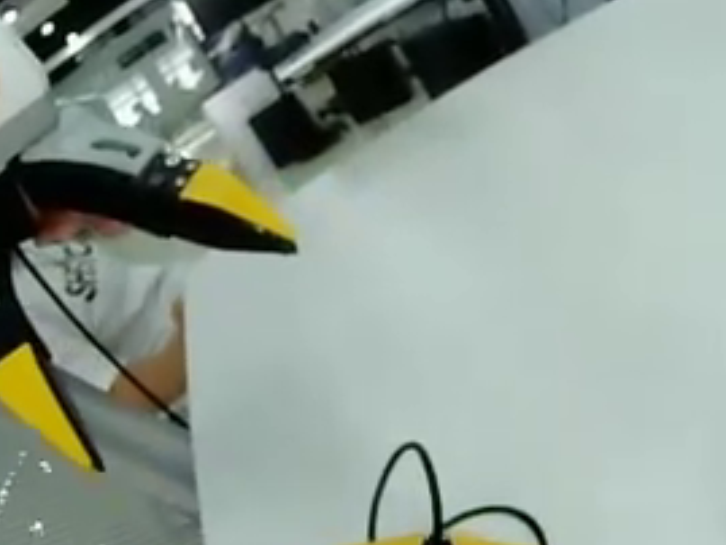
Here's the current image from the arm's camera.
depth at point <6, 392> (centimeters) = 15
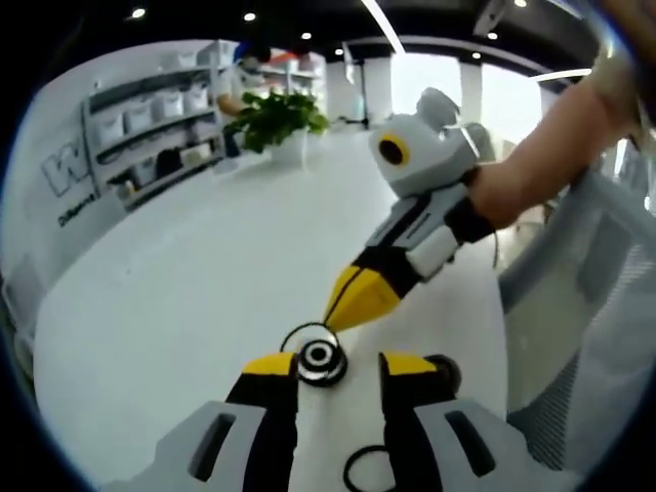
depth at point <385, 130> (centimeters) = 14
